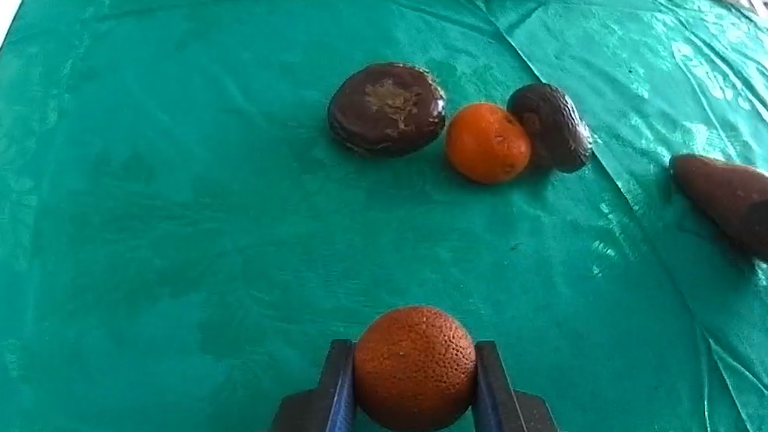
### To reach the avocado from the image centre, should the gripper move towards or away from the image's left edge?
away from

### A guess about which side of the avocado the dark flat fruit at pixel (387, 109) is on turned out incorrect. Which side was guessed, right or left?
right

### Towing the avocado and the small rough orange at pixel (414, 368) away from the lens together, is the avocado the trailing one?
no

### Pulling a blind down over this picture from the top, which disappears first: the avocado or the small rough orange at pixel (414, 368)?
the avocado

